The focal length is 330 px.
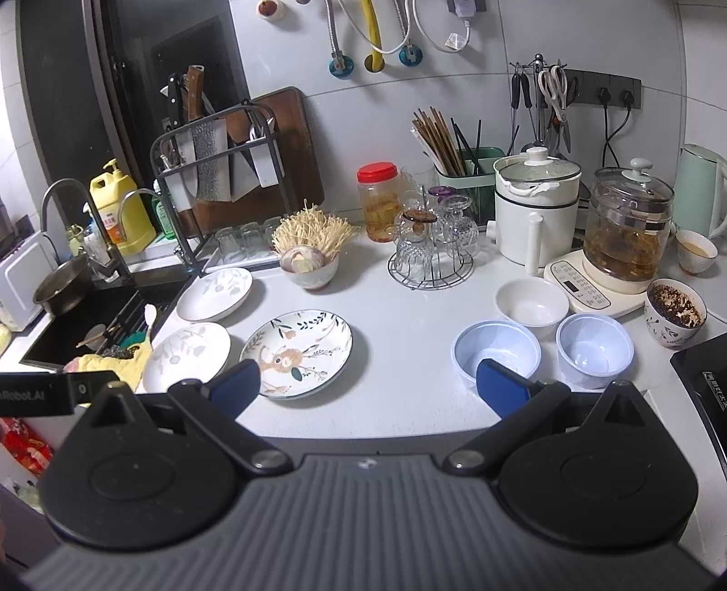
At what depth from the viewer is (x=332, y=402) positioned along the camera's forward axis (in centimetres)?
44.3

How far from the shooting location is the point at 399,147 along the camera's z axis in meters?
0.76

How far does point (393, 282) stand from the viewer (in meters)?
0.66

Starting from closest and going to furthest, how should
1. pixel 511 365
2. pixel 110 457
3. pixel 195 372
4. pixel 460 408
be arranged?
pixel 110 457
pixel 460 408
pixel 511 365
pixel 195 372

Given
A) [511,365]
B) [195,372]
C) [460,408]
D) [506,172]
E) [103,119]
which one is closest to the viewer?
[460,408]

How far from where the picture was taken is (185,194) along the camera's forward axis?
0.68 m

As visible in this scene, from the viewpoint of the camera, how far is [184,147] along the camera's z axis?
2.026 ft

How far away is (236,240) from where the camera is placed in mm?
824

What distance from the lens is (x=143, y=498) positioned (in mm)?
37

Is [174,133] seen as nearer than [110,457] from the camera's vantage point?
No

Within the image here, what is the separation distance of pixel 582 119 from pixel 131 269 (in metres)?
1.48

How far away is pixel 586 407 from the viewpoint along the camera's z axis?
7.4 cm

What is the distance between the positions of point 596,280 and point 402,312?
351 mm

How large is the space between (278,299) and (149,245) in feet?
2.26

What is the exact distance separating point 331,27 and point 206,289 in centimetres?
66.7

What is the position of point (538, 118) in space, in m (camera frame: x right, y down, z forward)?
(0.373, -0.353, 0.610)

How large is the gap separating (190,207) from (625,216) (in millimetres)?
865

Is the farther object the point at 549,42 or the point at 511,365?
the point at 549,42

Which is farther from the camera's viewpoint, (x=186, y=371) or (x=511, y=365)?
(x=186, y=371)

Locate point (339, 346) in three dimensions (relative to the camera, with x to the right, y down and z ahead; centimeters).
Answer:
(-4.5, 10.4, 51.8)

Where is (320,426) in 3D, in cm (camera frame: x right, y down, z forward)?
(-6.4, 19.4, 41.3)

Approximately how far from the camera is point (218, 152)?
629 millimetres

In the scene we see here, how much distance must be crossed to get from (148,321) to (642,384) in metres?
1.10
